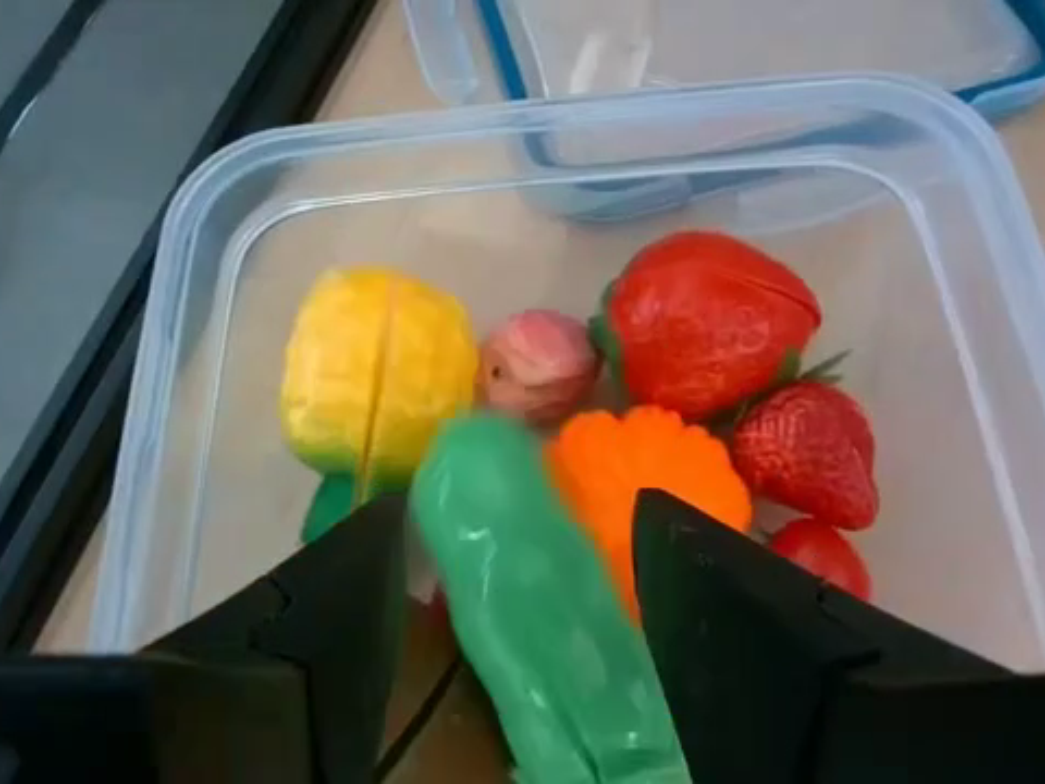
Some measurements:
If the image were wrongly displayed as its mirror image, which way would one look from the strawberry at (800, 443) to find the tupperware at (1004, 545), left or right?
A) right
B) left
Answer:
B
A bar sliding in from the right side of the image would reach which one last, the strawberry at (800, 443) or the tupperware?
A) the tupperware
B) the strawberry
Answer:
B
